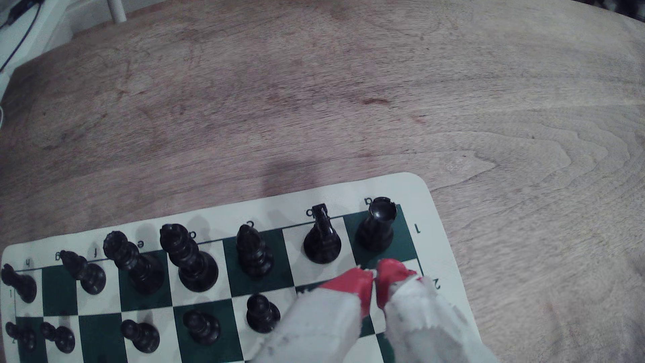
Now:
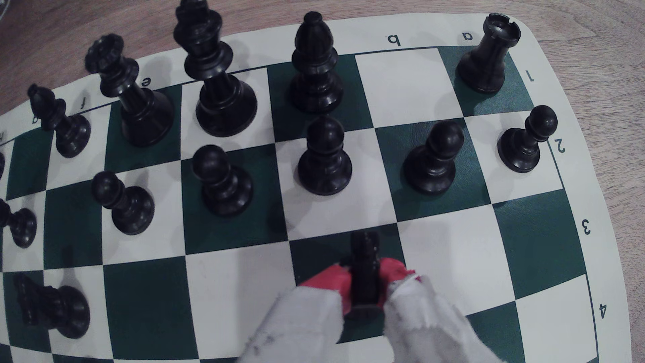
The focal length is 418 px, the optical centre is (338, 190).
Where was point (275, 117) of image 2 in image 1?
[230, 279]
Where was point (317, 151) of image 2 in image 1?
[254, 315]
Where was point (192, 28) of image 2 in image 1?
[172, 240]
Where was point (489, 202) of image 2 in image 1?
[373, 333]
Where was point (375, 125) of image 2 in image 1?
[295, 284]
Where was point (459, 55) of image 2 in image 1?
[358, 222]
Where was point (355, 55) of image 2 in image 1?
[282, 229]
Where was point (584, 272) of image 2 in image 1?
out of view
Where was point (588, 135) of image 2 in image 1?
[466, 269]
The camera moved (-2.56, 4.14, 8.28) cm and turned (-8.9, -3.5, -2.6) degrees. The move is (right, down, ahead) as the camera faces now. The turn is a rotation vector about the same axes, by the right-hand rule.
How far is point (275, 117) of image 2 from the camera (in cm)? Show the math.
In image 1: (230, 279)
Lens distortion: too large to triangulate
Depth ≈ 15.8 cm
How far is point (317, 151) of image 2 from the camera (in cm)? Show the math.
In image 1: (254, 315)
Lens distortion: too large to triangulate
Depth ≈ 12.7 cm
